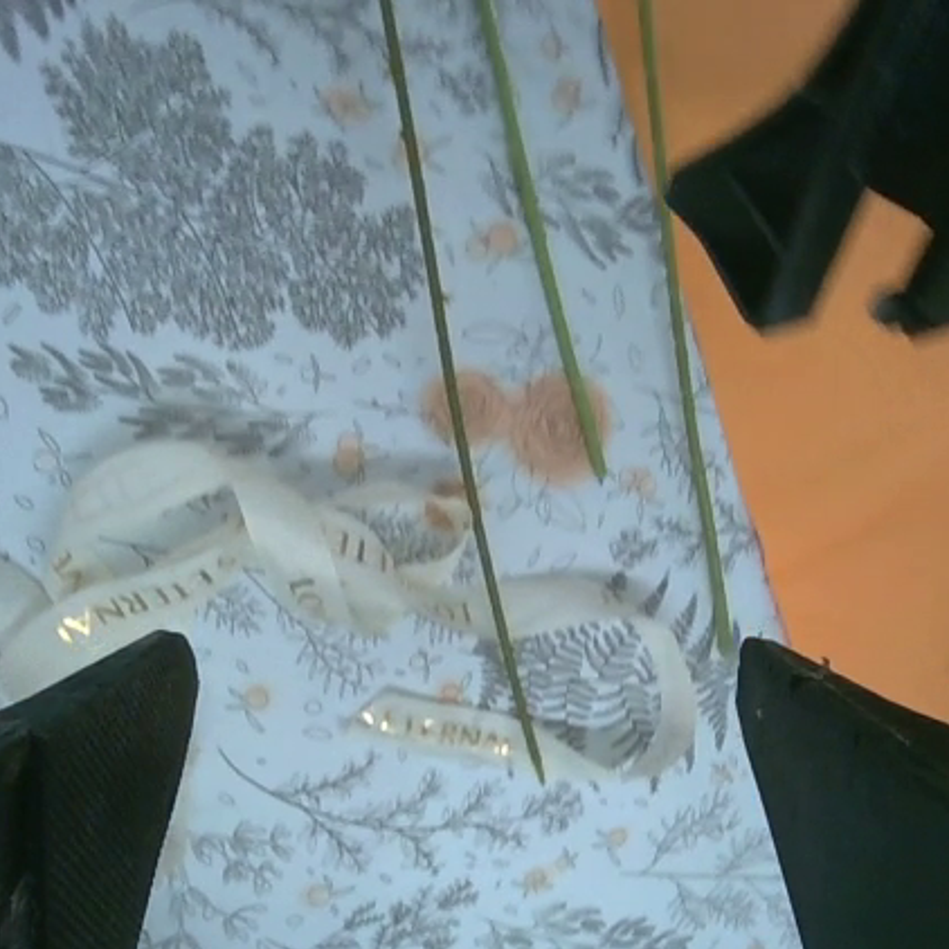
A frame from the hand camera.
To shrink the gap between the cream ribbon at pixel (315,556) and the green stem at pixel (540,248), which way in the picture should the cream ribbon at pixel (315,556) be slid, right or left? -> right
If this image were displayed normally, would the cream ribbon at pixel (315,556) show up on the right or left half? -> left
